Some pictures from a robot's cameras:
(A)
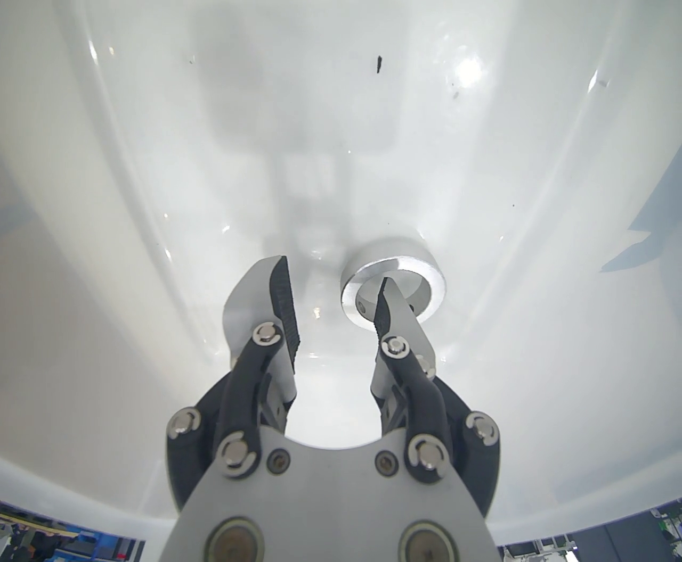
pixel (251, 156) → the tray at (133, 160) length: 4.8 cm
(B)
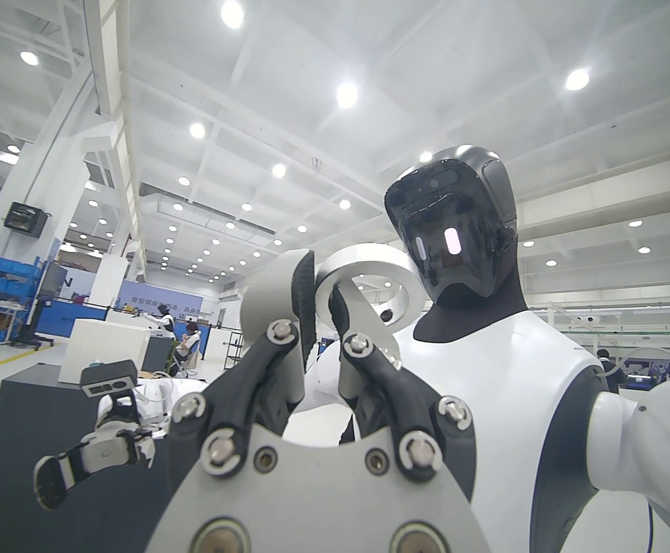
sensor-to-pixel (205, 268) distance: 793.2 cm
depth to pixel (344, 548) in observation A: 4.5 cm
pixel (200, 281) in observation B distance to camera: 776.7 cm
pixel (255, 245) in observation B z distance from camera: 818.7 cm
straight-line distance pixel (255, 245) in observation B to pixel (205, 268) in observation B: 169.6 cm
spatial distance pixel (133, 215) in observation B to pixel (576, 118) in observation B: 1026.2 cm
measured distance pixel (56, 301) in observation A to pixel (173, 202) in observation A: 8.4 cm
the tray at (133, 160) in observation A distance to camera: 9.6 cm
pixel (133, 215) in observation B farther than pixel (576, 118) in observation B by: 258.3 cm
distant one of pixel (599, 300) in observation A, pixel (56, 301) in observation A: pixel (599, 300) in observation A
